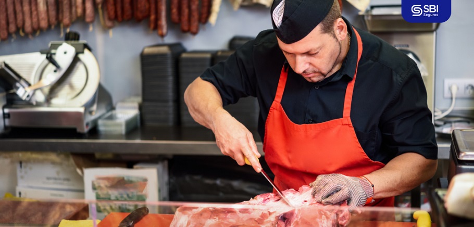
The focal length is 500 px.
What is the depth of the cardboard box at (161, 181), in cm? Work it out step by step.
Edges: (160, 160), (160, 200)
Physical size ≈ 27.4 cm
Size in the image = 200 − 160 = 40 px
Distance = focal length × physical size ÷ size in the image = 500 × 27.4 ÷ 40 = 342.5 cm
